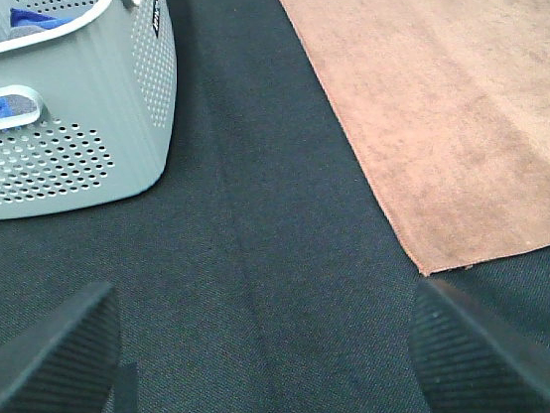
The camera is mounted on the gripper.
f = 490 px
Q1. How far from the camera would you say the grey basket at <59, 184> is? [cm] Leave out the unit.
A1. 42.7

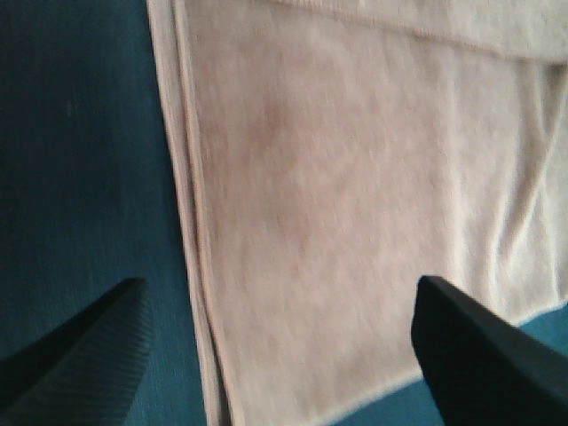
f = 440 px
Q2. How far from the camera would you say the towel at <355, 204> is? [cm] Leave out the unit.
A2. 22.2

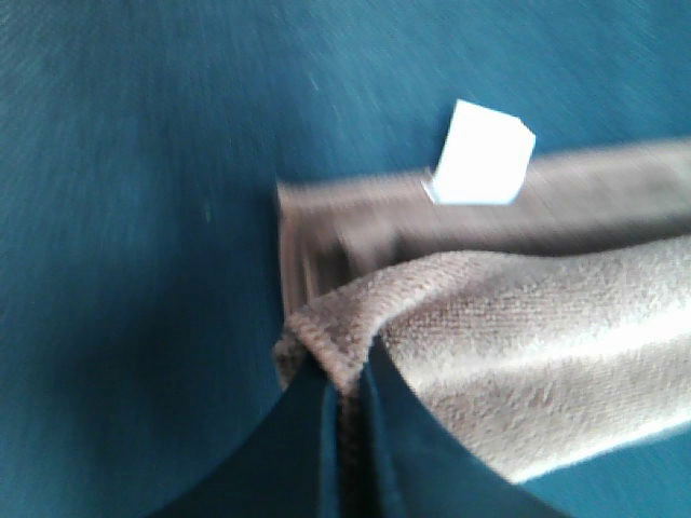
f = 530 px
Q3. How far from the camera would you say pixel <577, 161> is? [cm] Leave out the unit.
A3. 20.4

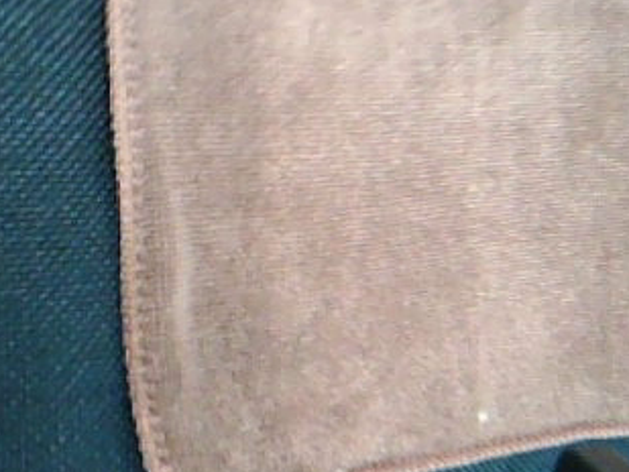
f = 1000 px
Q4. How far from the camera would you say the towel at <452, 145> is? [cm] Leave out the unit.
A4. 23.0

